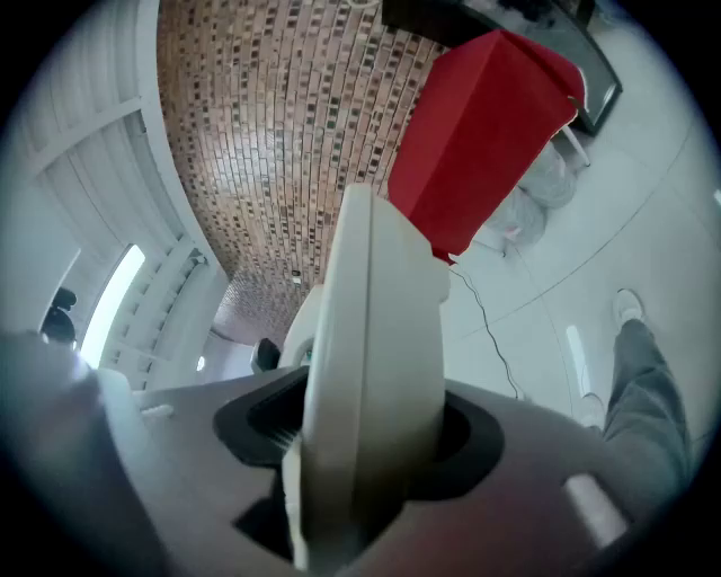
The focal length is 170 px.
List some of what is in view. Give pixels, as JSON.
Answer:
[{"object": "black cable", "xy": [491, 336]}]

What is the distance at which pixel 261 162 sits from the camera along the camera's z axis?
35.71 inches

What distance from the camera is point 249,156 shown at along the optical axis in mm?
856
